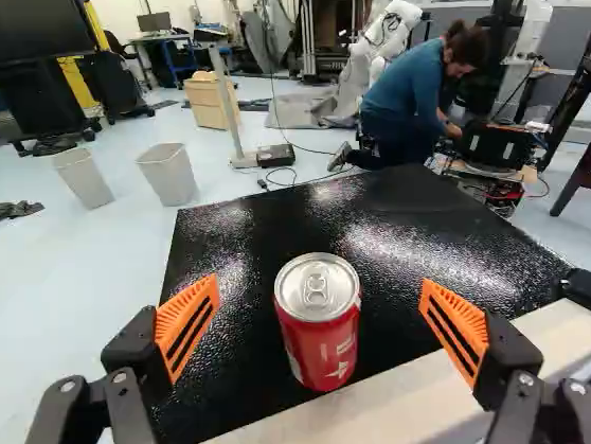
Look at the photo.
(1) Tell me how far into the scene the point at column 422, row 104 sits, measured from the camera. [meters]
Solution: 1.432
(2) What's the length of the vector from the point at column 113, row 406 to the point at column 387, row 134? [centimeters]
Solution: 185.8
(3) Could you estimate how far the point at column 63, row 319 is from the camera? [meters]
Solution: 1.295
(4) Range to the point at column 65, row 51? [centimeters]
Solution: 272.9
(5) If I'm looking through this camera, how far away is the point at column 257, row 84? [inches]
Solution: 219.9
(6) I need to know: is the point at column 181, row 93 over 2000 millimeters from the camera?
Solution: Yes
